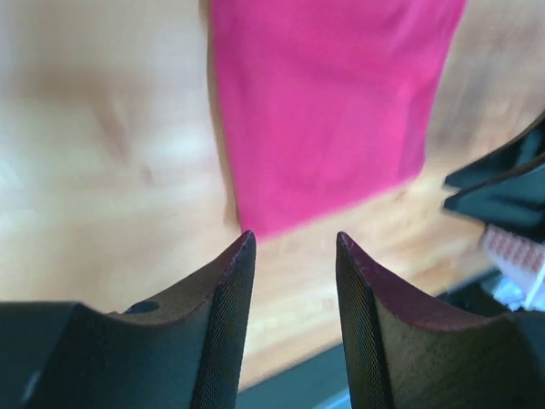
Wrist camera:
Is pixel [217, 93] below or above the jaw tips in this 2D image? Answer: In the 2D image, pixel [217, 93] is above the jaw tips.
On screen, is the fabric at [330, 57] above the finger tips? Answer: Yes.
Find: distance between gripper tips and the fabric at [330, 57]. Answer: It measures 14.6 centimetres.
